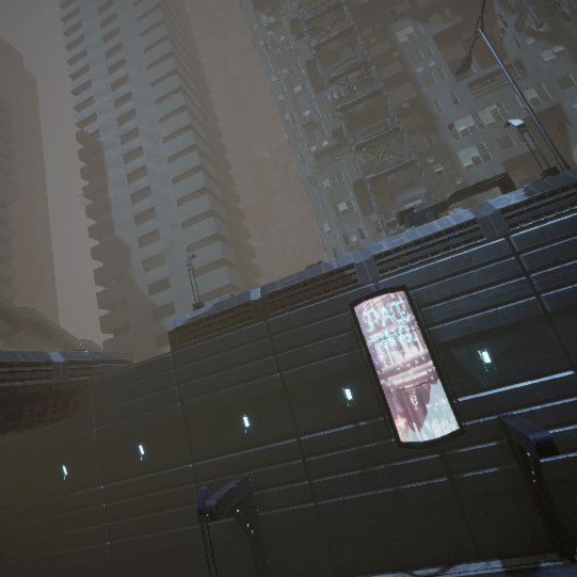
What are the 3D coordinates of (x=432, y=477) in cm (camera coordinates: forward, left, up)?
(1488, -607, -799)

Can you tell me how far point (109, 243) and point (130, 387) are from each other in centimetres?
2689

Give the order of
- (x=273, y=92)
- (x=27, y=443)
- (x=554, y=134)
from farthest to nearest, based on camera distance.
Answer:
(x=273, y=92), (x=554, y=134), (x=27, y=443)

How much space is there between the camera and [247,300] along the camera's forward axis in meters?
19.2

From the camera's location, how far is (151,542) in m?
17.8

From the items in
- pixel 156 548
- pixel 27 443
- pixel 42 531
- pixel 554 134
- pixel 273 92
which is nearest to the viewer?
pixel 156 548

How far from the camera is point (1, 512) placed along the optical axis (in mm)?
20889

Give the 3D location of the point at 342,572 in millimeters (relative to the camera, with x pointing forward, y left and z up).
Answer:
(15315, -2355, -12459)

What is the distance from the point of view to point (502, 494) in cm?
1424

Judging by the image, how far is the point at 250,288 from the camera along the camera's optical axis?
40.5m

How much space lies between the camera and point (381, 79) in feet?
107

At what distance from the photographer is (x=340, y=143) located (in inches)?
1364

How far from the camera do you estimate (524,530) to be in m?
13.9

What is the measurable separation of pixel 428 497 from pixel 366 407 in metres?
4.17

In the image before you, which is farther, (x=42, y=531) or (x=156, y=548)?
(x=42, y=531)

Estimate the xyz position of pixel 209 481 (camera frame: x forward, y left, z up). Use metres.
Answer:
(17.52, 4.09, -9.90)

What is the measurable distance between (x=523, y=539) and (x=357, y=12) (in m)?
44.1

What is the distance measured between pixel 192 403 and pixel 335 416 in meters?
7.74

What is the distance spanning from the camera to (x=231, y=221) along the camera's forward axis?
4276 centimetres

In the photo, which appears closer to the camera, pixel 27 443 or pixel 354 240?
pixel 27 443

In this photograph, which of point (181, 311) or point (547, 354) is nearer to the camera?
point (547, 354)

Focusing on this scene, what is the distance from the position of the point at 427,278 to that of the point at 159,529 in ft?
61.3

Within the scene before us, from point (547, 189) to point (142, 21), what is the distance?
54.8 meters
